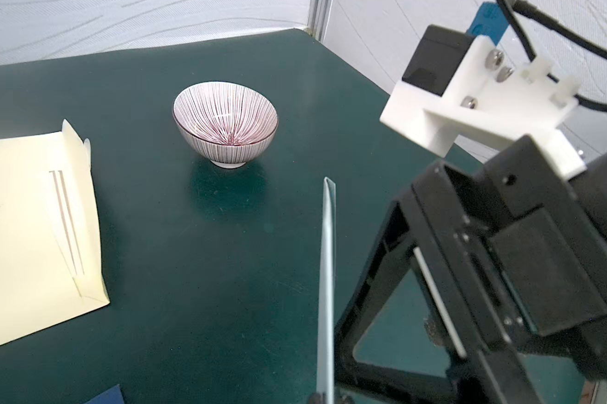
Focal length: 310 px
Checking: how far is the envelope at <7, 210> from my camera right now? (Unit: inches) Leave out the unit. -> 10.9
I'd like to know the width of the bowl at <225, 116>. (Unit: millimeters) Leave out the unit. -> 112
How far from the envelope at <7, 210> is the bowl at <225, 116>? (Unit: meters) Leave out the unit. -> 0.226
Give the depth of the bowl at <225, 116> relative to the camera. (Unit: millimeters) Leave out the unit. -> 386
